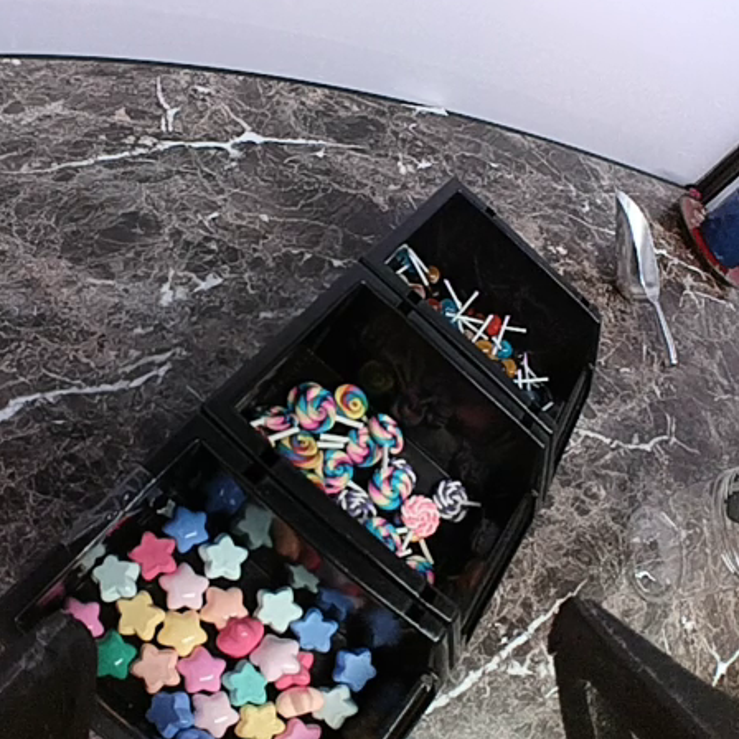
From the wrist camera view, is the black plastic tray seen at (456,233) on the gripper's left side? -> no
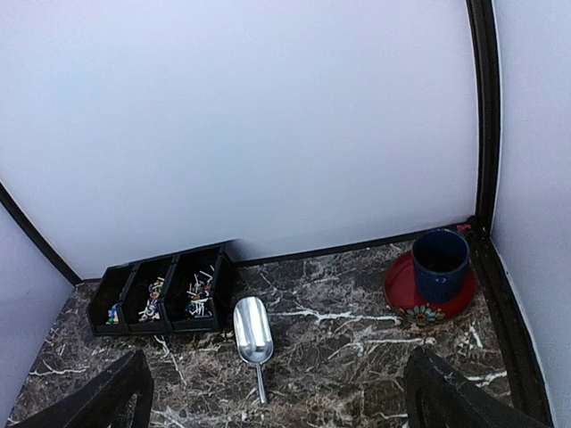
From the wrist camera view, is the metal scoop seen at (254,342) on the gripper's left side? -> yes
